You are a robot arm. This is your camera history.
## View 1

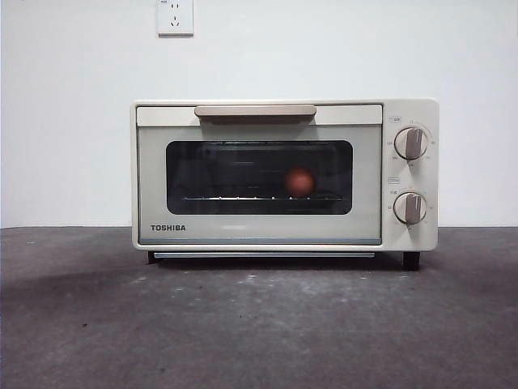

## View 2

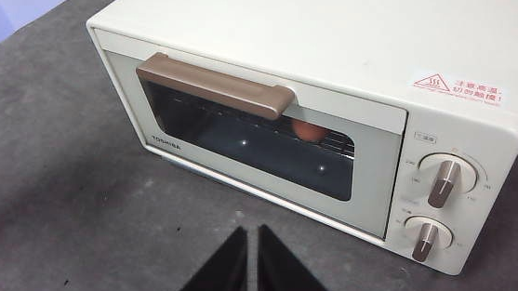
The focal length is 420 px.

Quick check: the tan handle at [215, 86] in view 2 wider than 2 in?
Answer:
No.
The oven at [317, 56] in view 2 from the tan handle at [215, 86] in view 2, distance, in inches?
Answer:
3.2 in.
